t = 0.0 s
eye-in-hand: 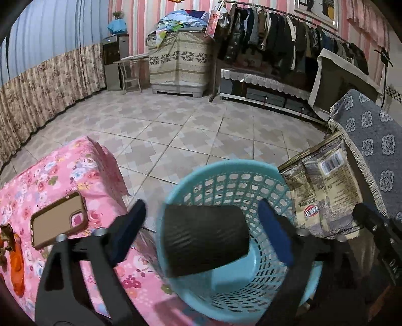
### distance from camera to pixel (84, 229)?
0.166 metres.

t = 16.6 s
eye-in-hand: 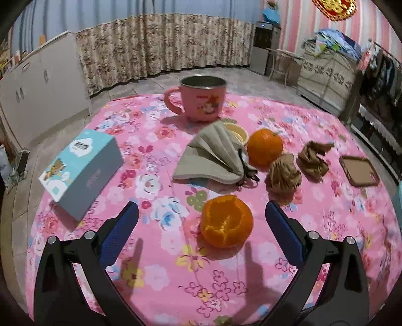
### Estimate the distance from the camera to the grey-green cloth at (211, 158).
0.185 metres.

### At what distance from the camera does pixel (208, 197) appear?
0.168 metres.

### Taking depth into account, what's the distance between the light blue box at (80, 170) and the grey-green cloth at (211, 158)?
0.151 metres.

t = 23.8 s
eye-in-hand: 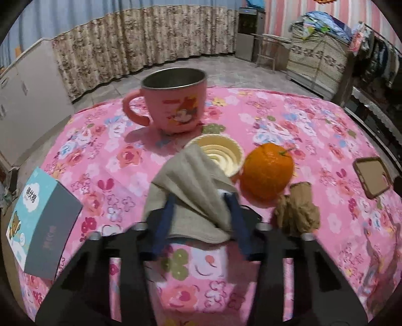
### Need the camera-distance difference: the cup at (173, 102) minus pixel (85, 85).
-1.232 metres.

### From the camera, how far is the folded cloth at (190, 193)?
0.107 metres.

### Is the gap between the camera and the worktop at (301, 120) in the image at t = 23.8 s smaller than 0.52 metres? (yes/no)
Yes.

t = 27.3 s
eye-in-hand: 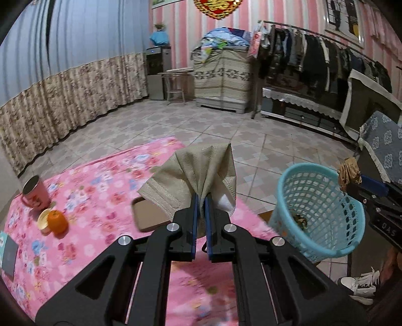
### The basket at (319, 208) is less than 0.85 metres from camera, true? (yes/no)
Yes.

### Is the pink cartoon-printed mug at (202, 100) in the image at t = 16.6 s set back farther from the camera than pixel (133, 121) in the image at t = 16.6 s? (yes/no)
No.

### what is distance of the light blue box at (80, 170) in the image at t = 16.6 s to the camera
0.127 metres.

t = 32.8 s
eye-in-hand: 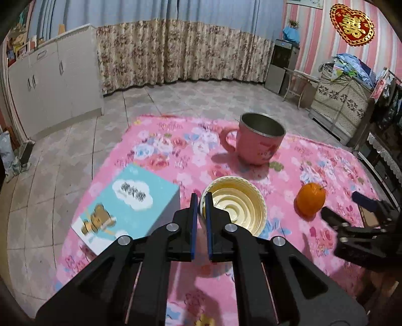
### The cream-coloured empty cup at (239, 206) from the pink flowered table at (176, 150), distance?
0.164 metres.

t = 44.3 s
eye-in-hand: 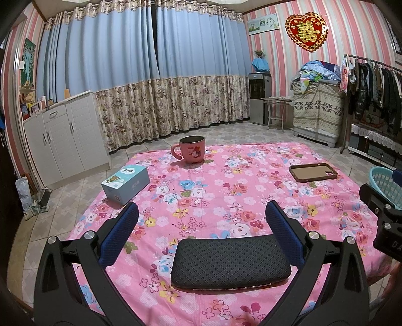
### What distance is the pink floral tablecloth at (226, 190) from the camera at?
0.339 metres.

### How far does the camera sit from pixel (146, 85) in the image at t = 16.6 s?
1.691 metres.

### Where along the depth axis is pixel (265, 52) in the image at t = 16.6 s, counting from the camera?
1.994 metres.

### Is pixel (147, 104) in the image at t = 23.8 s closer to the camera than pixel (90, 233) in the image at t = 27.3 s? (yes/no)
Yes.

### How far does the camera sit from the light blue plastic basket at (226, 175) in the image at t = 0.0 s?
0.263 metres.

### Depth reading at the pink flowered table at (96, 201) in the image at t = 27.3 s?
0.272 metres.

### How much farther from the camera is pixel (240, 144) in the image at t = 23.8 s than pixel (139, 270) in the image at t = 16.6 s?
0.076 metres.

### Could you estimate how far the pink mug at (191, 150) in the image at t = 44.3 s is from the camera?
0.446 metres.

